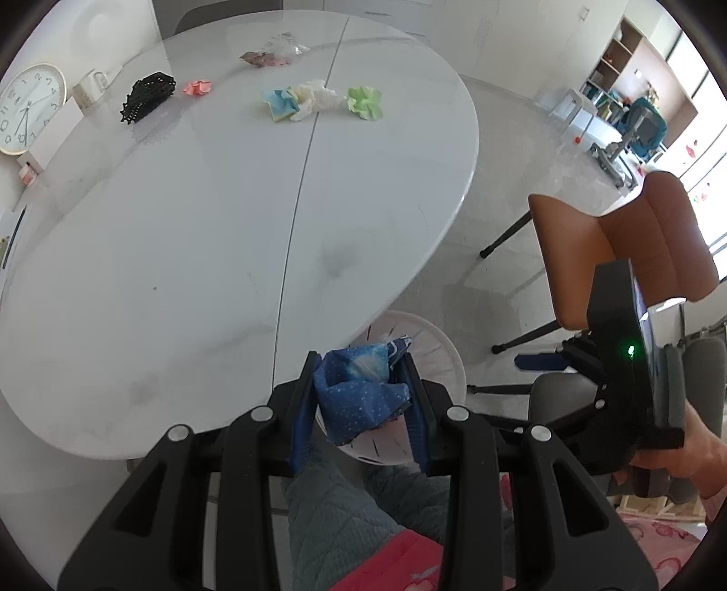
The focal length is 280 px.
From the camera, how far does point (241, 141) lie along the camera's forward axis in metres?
0.28

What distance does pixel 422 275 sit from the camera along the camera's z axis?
43.06 inches

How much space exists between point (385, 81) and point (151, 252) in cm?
41.8

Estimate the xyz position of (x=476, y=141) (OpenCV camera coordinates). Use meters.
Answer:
(0.164, -0.213, 0.320)

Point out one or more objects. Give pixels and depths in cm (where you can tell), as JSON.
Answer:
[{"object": "clear bag", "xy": [273, 52]}, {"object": "crumpled blue wrapper", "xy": [359, 396], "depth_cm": 9.0}, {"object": "green paper ball", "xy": [366, 102], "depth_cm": 29.8}, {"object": "pink scrap", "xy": [198, 87], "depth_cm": 30.7}, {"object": "blue-and-white wad", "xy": [300, 102], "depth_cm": 28.7}]

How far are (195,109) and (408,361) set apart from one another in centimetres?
46.4

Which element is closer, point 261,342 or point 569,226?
point 261,342

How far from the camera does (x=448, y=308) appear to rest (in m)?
1.06

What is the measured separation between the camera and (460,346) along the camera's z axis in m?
1.02

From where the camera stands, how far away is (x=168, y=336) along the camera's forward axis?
20.2cm

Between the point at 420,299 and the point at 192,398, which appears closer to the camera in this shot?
the point at 192,398

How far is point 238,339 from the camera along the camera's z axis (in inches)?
8.23

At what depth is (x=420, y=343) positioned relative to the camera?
519 mm

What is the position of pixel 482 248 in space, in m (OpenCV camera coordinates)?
(0.566, -0.215, 1.171)

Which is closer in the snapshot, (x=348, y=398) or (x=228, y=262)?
(x=348, y=398)

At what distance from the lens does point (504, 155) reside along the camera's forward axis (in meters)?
1.44

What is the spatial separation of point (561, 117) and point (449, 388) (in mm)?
3003

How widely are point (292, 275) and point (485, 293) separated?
105.2 centimetres
